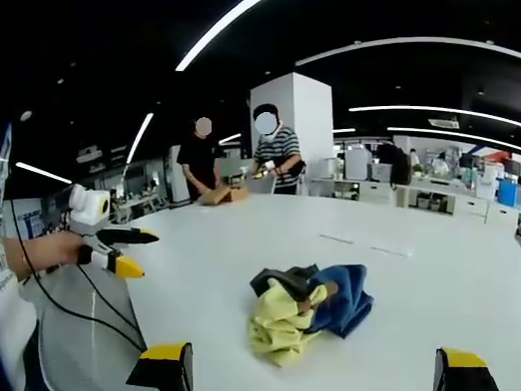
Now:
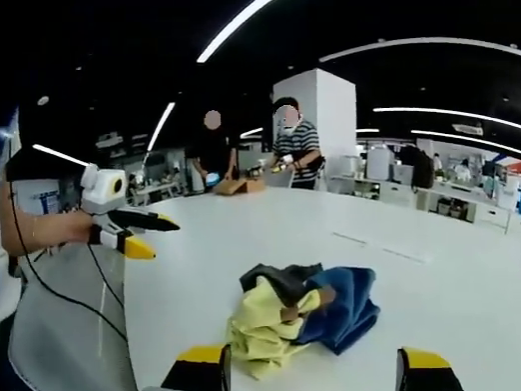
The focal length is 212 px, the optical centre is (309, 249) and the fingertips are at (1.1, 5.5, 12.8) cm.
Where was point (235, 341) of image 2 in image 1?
[255, 335]
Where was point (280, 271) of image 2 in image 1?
[285, 273]
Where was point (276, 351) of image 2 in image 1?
[295, 340]
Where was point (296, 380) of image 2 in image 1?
[311, 364]
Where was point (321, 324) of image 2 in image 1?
[327, 313]
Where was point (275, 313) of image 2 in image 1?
[293, 306]
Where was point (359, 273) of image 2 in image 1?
[353, 269]
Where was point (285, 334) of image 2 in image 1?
[300, 324]
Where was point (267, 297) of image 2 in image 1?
[283, 294]
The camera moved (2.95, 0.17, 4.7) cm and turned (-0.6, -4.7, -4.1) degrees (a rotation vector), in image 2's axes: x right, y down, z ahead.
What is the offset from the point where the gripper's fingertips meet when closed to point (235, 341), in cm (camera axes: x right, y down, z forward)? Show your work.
Same point in image 1: (255, 335)
Lens distortion: too large to triangulate
Depth by eye ≈ 22.4 cm
Right of the camera ≈ -8.9 cm
Down from the camera ≈ 10.8 cm
From the fingertips = (right, down, depth) - fingertips = (-8.9, 10.8, 22.4) - (1.1, 5.5, 12.8) = (-10.0, 5.3, 9.6) cm
If I closed now, would that point be between the fingertips? no
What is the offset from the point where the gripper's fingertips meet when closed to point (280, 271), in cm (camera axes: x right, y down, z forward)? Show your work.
Same point in image 1: (285, 273)
Lens distortion: small
Without the rotation = (285, 273) rotated by (0.6, 4.7, 4.1) degrees = (301, 269)
Disparity in x = 301 - 280 = 21 px
Pixels from centre = 301 - 309 = -8 px
Depth = (focal length * move right - pixels from centre * move ahead) / disparity = (212 * 2.95 - (-8) * 4.7) / 21 = (625.4 - (-37.6)) / 21 = 663 / 21 = 31.6 cm
Right of the camera = (x - centre x) * depth / focal length = (280 - 309) * 31.6 / 212 = -4.3 cm
Down from the camera = (y - centre y) * depth / focal length = (271 - 249) * 31.6 / 212 = 3.3 cm
From the fingertips = (right, down, depth) - fingertips = (-4.3, 3.3, 31.6) - (1.1, 5.5, 12.8) = (-5.4, -2.2, 18.8) cm
If I closed now, would that point be between the fingertips? no
